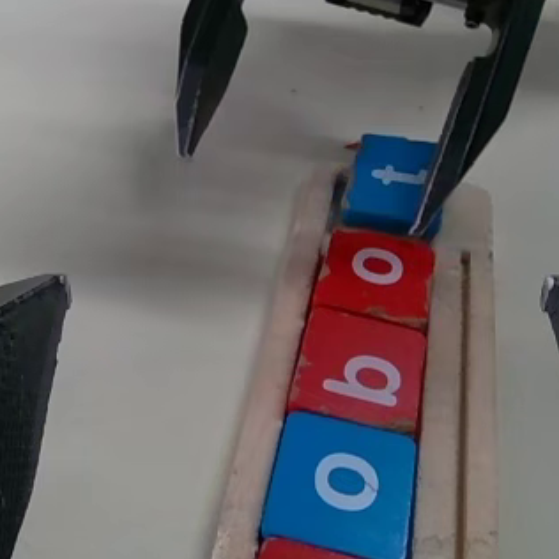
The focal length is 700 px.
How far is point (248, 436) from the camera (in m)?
0.163
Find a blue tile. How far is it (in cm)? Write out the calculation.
Pixel: (340, 490)
Edge pixels: (274, 472), (410, 502)
Size in pixels = √((410 - 274)² + (502 - 472)²) = 139 px
True size ≈ 2.9 cm
Distance = focal length · true size / size in pixels = 700 · 2.9 / 139 = 14.6 cm
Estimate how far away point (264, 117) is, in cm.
25.6
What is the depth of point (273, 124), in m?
0.253
